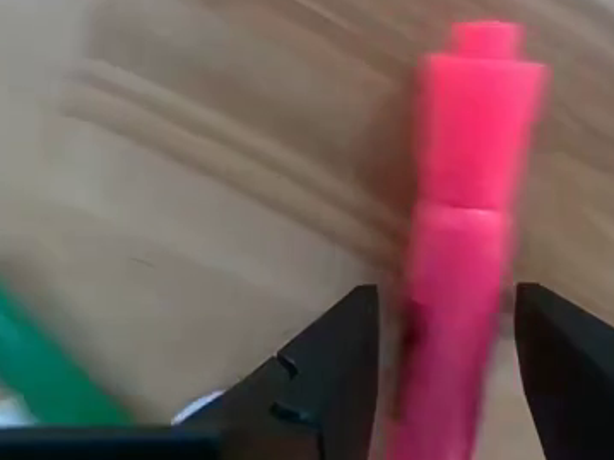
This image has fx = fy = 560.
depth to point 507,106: 0.09 m.
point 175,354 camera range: 0.12 m.
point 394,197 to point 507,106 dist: 0.03 m.
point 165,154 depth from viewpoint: 0.11 m.
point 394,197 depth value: 0.10 m.
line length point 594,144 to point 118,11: 0.09 m.
